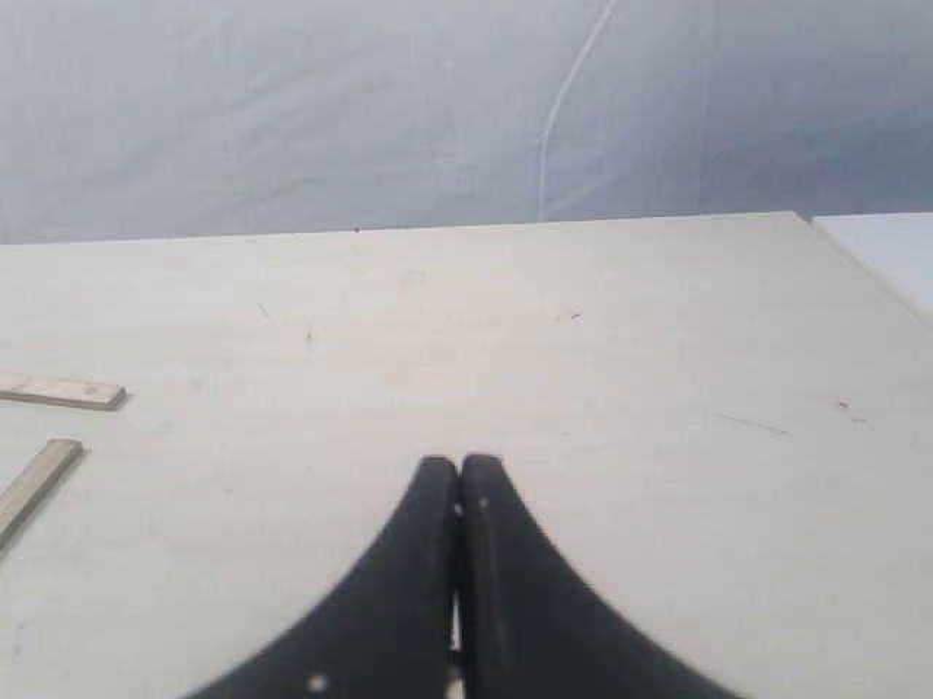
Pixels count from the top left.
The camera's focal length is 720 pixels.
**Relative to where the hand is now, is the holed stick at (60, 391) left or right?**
Looks like left.

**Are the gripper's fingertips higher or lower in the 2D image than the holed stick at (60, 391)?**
In the 2D image, the gripper's fingertips appear lower than the holed stick at (60, 391).

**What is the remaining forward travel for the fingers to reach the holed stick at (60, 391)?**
32.8 centimeters along the approach axis.

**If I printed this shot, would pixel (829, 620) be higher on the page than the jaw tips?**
No.

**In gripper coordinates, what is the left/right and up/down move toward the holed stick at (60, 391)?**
It's 25.9 centimeters left and 13.6 centimeters down.

